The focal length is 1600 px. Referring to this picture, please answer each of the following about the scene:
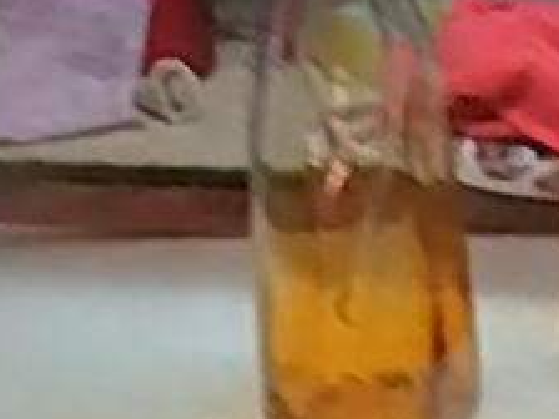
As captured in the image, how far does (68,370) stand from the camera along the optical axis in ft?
2.15

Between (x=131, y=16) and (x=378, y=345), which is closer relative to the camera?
(x=378, y=345)

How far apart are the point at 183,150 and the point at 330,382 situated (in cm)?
29.3

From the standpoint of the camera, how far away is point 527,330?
657 millimetres

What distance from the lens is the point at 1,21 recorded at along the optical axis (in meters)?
0.92

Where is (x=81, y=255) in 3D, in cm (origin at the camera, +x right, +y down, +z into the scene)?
(-9.0, 2.1, 75.1)

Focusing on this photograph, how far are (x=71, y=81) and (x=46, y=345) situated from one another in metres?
0.29

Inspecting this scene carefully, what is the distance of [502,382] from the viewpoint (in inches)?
24.65

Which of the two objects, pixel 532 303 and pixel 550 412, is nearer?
pixel 550 412

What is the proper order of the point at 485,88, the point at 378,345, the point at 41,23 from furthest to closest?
the point at 41,23 → the point at 485,88 → the point at 378,345

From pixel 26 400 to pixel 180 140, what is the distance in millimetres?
251

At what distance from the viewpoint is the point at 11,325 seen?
2.254 ft

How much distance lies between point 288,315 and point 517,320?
0.403 ft

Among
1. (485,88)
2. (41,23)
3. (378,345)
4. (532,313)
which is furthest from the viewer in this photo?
(41,23)

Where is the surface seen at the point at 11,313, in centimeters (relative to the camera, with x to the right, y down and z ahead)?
(-11.3, 4.4, 69.8)

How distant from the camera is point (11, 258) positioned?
2.490 ft

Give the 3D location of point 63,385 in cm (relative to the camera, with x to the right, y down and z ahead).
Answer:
(-8.4, 6.9, 64.8)

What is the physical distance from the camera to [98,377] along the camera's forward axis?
65.4cm

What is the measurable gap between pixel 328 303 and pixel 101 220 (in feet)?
0.75

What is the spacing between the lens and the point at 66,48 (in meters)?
0.93

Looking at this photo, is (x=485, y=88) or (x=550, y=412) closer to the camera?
(x=550, y=412)

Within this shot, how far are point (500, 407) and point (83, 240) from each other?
9.67 inches

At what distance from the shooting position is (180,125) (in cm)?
87.1
